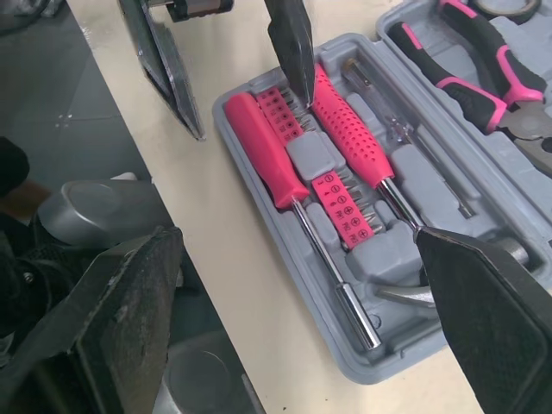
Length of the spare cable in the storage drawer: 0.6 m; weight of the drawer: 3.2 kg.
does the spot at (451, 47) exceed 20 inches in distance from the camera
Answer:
Nope.
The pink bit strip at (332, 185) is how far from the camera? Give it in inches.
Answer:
8.0
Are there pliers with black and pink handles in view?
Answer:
Yes, there are.
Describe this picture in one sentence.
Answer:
An open gray tool case holding pink-handled tools and screwdriver bits sits on a light-colored table, with dark gripper fingers reaching in from the edges.
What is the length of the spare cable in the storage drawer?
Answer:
The spare cable is 0.6 m long.
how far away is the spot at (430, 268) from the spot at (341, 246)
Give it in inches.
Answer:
3.9
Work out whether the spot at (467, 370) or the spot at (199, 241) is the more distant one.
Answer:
spot at (199, 241)
